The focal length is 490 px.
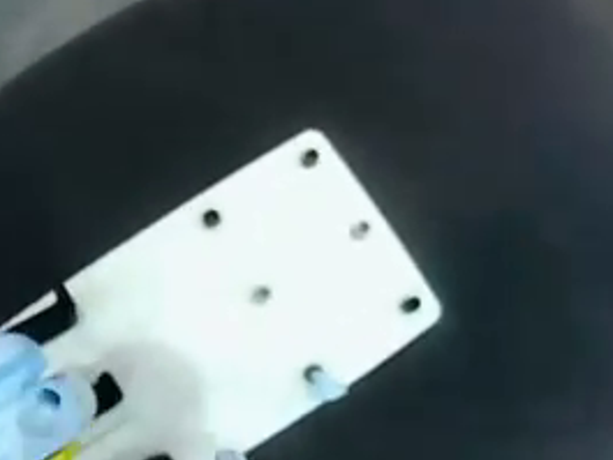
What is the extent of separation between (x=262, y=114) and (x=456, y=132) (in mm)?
150

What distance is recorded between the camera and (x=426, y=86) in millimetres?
378

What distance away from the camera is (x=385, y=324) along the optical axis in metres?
0.32

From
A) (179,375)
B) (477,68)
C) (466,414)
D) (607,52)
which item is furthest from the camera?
(607,52)

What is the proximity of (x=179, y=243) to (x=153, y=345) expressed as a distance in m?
0.07

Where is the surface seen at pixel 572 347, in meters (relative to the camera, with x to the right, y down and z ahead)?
(0.213, 0.084, 0.339)

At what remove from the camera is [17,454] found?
12.8cm

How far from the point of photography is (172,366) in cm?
29.5

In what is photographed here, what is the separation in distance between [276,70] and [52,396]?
0.29 metres

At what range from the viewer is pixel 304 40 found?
0.38m

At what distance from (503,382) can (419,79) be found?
24.1 cm

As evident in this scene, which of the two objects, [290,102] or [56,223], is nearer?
[56,223]

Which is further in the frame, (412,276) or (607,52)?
(607,52)

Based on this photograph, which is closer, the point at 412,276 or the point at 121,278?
the point at 121,278

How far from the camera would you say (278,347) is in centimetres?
30.7

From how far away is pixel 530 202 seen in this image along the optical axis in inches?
14.35

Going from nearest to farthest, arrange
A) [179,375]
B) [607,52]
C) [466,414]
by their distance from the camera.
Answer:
[179,375] → [466,414] → [607,52]

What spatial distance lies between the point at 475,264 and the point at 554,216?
9.0cm

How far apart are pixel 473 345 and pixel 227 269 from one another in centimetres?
18.0

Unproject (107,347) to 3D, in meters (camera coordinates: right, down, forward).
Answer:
(-0.128, 0.074, 0.292)

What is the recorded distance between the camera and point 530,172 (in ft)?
1.22

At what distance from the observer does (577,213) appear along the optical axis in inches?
14.49

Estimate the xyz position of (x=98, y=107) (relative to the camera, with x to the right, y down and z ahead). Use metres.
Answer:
(-0.153, -0.097, 0.340)
